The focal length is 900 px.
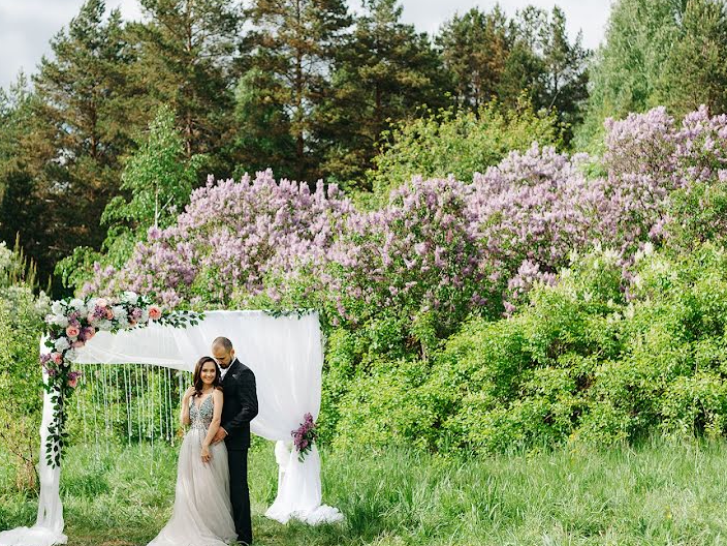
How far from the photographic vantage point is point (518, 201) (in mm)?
10964

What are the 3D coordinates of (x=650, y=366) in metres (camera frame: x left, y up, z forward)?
(-2.72, -0.89, 8.65)

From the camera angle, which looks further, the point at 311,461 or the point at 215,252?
the point at 215,252

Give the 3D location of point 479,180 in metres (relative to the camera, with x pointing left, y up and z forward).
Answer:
(-1.54, 1.23, 12.06)

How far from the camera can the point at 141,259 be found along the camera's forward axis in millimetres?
12072

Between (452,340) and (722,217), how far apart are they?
3335 mm

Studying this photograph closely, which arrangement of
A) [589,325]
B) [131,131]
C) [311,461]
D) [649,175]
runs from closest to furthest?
[311,461] < [589,325] < [649,175] < [131,131]

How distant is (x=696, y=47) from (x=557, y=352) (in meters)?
14.2

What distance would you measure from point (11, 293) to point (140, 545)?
21.6 feet

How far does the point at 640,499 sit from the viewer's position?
6.35m

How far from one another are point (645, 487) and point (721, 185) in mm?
4673

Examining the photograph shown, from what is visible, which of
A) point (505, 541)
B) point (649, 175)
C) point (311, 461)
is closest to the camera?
point (505, 541)

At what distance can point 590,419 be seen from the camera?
8.62m

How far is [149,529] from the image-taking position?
23.9 ft

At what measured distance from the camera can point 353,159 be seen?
22.5 metres

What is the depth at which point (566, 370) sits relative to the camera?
892cm

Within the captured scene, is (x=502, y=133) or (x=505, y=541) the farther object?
(x=502, y=133)

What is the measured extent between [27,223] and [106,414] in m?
15.0

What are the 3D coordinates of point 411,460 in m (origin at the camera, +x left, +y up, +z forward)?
(-0.45, -1.77, 8.57)

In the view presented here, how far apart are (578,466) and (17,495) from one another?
512 centimetres

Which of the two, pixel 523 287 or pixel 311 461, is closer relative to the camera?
pixel 311 461

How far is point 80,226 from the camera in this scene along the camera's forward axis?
24.4 m

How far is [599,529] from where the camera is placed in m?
5.91
